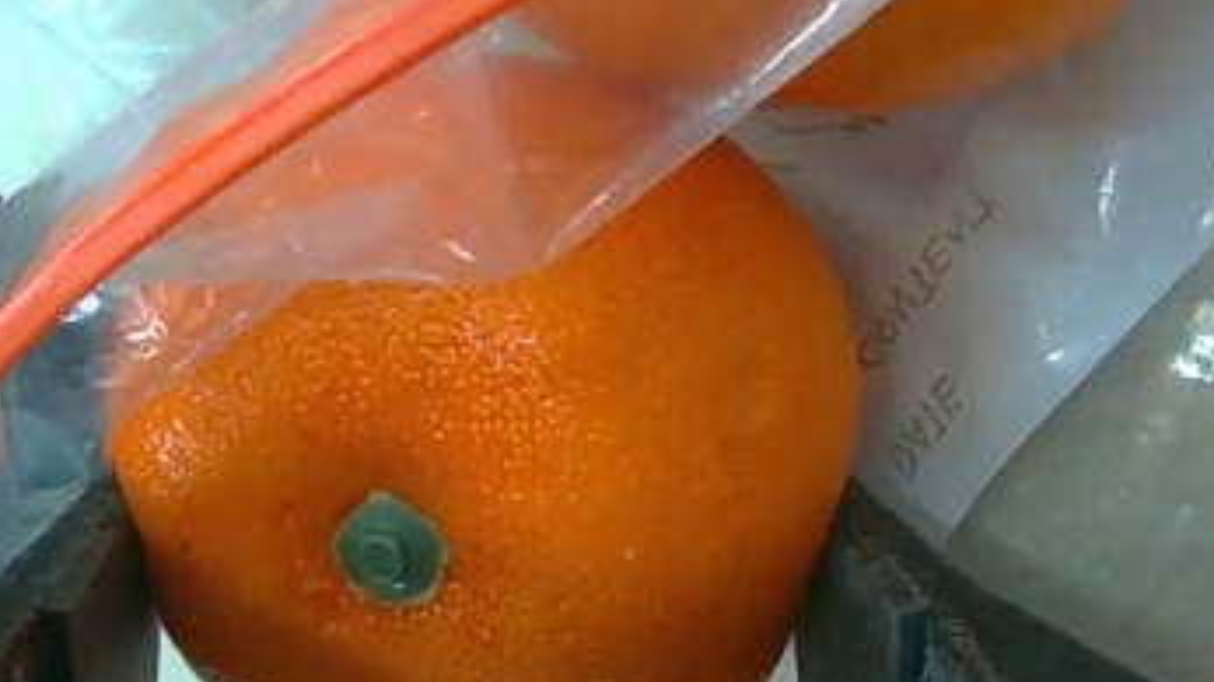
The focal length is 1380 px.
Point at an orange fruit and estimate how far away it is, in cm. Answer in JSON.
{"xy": [488, 536], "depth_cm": 11.4}
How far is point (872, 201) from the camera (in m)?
0.145
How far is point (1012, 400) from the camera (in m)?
0.138
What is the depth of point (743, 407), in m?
0.115
